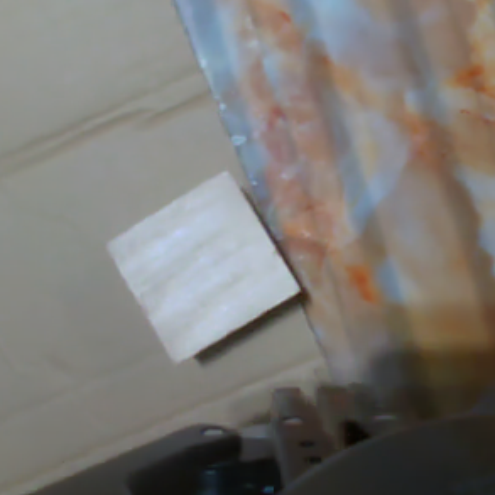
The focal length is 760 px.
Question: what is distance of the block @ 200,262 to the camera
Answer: 31.2 centimeters

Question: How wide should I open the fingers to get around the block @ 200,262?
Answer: 5.9 centimeters

